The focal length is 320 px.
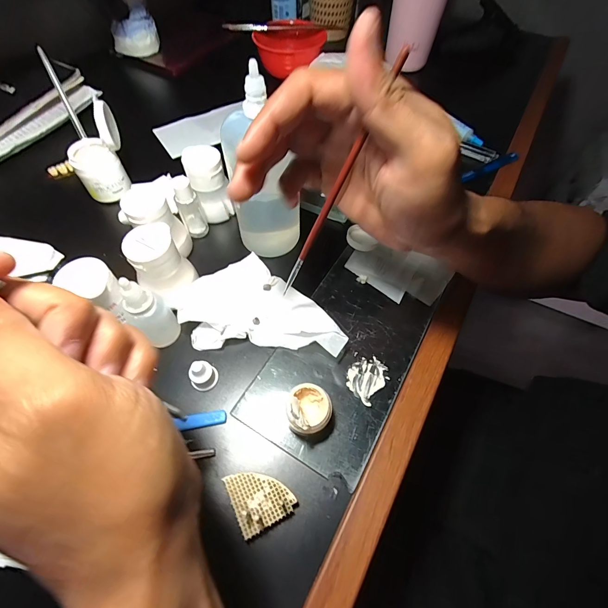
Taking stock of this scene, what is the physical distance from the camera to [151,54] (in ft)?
1.702

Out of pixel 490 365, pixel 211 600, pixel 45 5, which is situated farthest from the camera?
pixel 490 365

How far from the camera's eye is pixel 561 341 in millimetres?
1124

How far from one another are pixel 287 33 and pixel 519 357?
122.0cm

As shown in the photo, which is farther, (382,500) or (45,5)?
(45,5)

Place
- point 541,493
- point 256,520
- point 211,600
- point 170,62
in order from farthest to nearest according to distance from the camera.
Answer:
point 170,62
point 541,493
point 256,520
point 211,600

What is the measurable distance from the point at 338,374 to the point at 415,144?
6.78 inches

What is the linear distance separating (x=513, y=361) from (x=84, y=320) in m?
1.369

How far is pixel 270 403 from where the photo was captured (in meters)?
0.251

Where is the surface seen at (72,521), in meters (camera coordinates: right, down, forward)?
(-0.063, 0.060, 0.089)

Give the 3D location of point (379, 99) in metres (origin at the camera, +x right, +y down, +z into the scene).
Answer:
(0.031, -0.085, 0.134)

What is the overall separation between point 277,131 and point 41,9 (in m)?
0.596

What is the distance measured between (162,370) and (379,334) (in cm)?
18.2

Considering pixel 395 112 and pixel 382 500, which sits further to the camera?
pixel 382 500

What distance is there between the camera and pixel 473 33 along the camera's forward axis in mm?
529

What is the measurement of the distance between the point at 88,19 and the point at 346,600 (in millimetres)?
778

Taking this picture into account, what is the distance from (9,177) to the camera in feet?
1.285

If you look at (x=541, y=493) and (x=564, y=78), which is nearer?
(x=541, y=493)

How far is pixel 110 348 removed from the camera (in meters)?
0.128

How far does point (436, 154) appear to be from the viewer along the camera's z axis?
137 mm

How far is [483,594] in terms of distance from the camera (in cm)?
32.6

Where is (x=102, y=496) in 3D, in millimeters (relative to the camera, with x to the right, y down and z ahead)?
(-57, 54, 91)

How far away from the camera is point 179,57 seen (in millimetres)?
664
